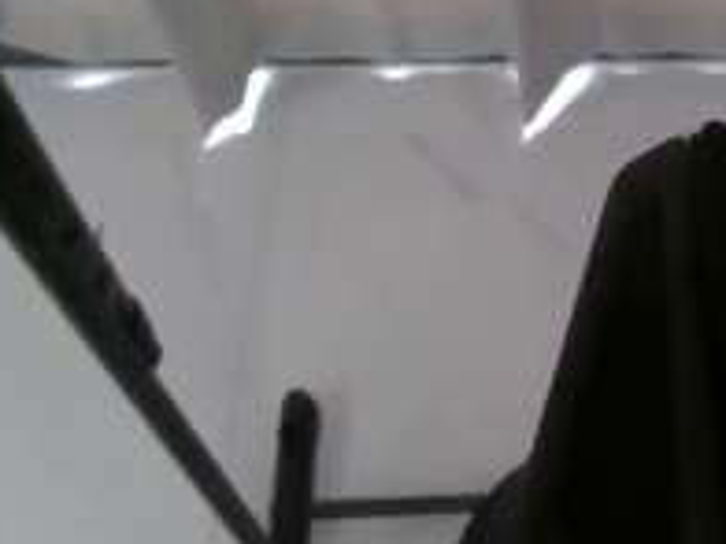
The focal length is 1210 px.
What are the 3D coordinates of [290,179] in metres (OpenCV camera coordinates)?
(-0.078, -0.113, 1.483)

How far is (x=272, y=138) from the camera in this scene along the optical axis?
1517mm

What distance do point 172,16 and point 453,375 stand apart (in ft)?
1.657

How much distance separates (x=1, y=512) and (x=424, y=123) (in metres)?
0.632

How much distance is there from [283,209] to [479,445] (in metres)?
0.383

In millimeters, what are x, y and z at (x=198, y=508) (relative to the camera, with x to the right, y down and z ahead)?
(-158, 240, 1292)

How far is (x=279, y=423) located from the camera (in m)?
1.288

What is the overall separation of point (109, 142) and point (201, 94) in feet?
0.474

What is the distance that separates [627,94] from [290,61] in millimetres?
426

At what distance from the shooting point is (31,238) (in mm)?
670

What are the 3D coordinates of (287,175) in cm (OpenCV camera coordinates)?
(-8.3, -11.7, 148.7)

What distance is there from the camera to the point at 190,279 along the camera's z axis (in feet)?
4.719

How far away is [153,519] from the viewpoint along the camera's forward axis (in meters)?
1.293

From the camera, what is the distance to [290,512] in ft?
4.069

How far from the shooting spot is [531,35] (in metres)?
1.358

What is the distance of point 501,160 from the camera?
145.5cm

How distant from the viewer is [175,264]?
1.449 meters
